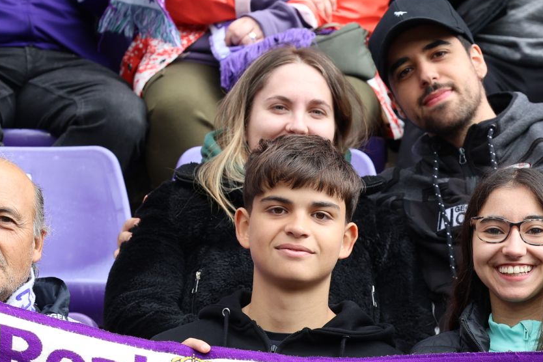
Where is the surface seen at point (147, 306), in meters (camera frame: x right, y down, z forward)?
(-0.31, 0.31, 7.28)

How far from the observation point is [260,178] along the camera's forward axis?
271 inches

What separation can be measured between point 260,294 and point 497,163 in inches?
56.4

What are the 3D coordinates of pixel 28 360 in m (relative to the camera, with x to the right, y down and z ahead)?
(-0.53, 0.39, 6.40)

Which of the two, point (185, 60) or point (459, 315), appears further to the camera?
point (185, 60)

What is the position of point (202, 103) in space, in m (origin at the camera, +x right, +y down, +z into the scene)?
(-0.23, -0.26, 9.68)

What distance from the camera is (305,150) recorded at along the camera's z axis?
696 cm

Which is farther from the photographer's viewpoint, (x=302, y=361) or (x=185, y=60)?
(x=185, y=60)

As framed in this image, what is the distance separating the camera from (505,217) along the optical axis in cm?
670

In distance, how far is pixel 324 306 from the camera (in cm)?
686

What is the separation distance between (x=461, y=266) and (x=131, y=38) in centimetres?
346

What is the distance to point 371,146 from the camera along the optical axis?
10.1m

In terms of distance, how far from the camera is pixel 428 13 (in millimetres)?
8440

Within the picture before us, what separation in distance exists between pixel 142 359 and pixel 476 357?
2.41 ft

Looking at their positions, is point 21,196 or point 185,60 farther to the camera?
point 185,60

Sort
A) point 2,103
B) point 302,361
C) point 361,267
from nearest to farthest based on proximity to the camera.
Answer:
point 302,361, point 361,267, point 2,103

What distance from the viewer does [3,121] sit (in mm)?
9830

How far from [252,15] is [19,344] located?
3744mm

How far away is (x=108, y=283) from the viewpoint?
7.66 meters

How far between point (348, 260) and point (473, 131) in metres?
0.75

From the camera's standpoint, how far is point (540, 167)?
7.87 m

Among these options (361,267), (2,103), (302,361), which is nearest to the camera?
(302,361)

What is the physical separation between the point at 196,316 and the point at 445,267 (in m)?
0.99
